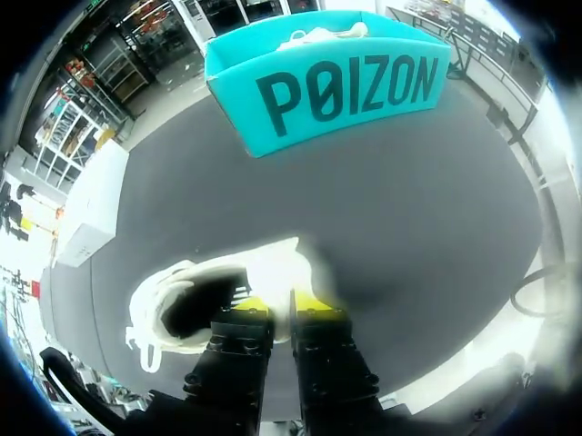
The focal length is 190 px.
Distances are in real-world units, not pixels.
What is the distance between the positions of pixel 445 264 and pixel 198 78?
333.2cm

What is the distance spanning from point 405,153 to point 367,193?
10.1 centimetres

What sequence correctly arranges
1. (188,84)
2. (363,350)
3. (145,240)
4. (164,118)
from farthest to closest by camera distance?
1. (188,84)
2. (164,118)
3. (145,240)
4. (363,350)

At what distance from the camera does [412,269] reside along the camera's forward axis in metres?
0.193

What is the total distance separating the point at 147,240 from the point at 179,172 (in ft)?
0.486

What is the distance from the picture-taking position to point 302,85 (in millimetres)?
194

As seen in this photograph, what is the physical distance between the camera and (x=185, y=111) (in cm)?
42.2

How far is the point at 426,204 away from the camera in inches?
8.36

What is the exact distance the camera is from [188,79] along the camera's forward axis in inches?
89.27

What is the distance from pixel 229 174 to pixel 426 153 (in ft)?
1.069

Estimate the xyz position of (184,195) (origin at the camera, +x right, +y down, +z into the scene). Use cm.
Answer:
(-18.0, -4.4, 30.8)

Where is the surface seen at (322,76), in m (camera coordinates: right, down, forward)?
(0.046, -0.177, 0.185)

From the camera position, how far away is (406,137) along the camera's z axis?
25.1cm

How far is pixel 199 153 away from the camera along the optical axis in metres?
0.337

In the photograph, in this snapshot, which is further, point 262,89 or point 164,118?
point 164,118

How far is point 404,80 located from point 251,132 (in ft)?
0.840

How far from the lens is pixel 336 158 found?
26.5cm

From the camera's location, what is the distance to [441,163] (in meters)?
0.224

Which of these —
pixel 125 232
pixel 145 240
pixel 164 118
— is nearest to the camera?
pixel 145 240

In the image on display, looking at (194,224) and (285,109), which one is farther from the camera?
(194,224)

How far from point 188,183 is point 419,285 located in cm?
39.3

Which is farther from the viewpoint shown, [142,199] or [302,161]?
[142,199]

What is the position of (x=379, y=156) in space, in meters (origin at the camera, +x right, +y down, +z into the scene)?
(0.141, -0.095, 0.250)
